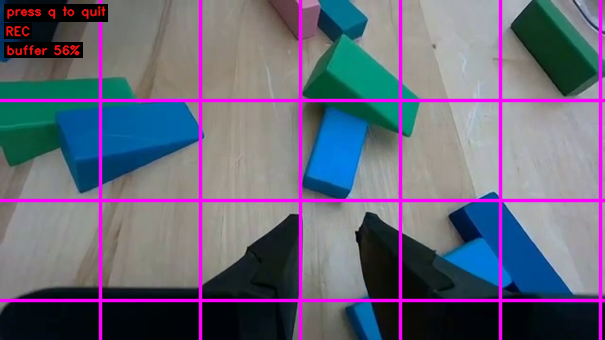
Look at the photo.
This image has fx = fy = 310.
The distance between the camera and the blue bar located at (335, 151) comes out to 6.3 in.
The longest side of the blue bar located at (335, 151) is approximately 1.9 in.
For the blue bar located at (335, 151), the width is 1.0 in.
